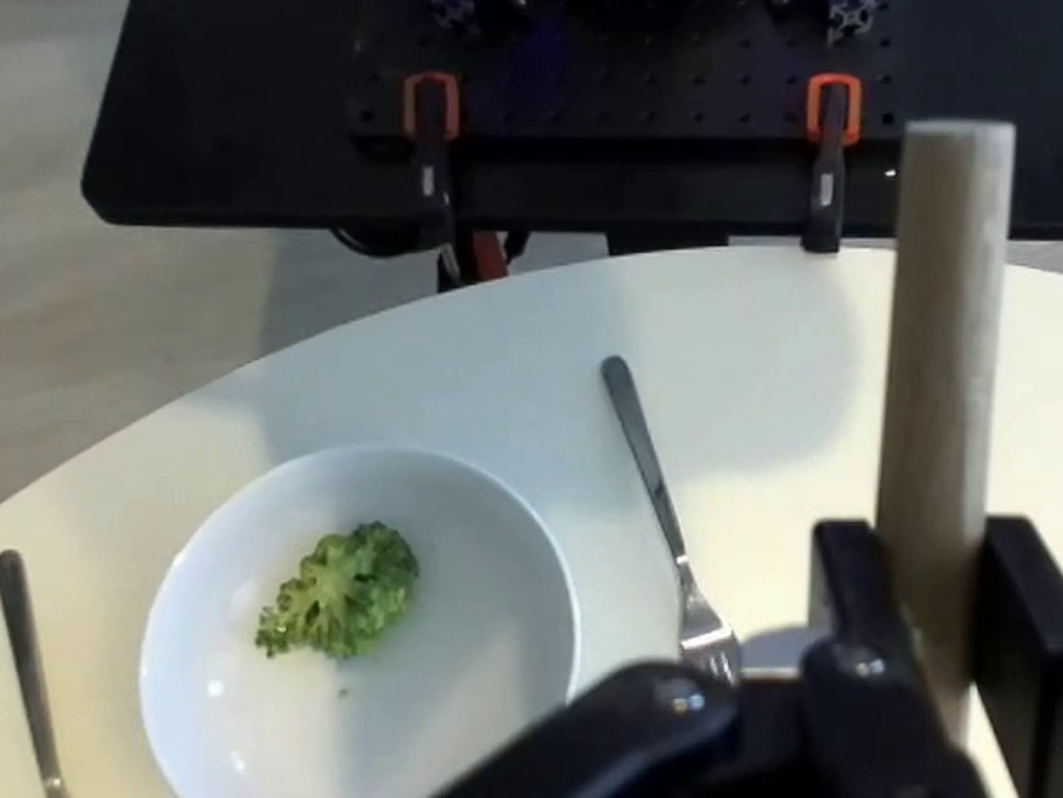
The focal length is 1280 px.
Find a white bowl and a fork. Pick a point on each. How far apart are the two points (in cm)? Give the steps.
White bowl: at (308, 744), depth ≈ 54.8 cm
Fork: at (697, 622), depth ≈ 57.2 cm
Offset across the image ≈ 17.4 cm
Depth offset = 57.2 - 54.8 = 2.4 cm
Straight-line distance = √(offset across the image² + depth offset²) = √(17.4² + 2.4²) = 17.6 cm
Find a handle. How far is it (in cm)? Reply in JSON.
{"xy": [6, 561], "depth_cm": 59.2}
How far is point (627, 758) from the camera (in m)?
0.11
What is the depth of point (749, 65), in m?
0.71
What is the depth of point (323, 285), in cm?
154.1
